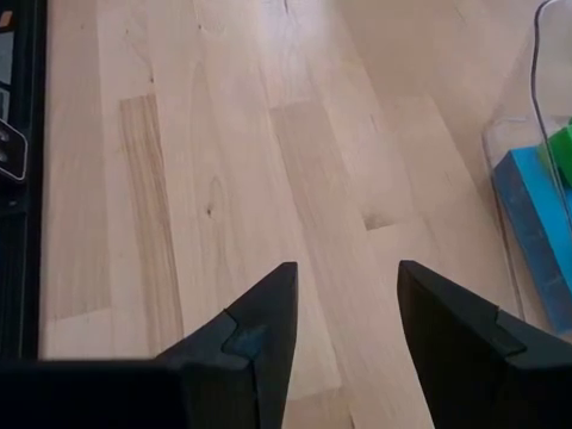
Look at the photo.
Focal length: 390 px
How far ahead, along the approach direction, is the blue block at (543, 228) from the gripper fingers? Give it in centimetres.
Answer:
Around 13.8 cm
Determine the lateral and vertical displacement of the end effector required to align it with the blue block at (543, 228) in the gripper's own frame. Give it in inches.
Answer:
Right: 5.4 in, then down: 1.6 in
